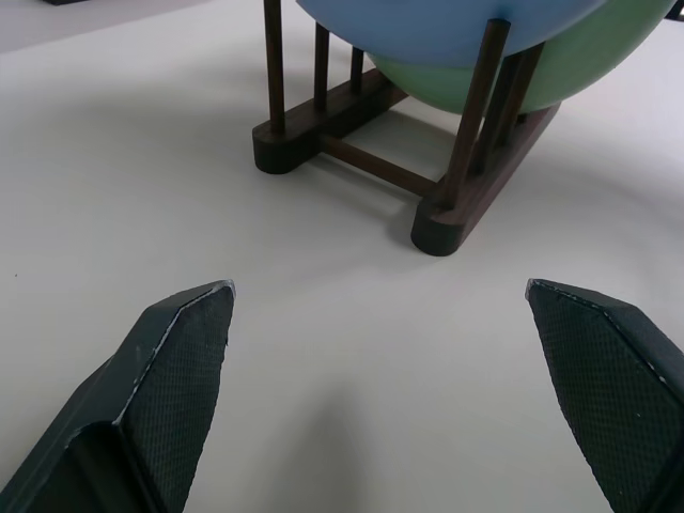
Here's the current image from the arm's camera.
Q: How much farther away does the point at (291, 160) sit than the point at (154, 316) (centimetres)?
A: 16.7
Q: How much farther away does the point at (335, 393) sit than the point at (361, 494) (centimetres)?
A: 2.1
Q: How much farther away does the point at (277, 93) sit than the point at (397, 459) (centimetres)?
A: 9.8
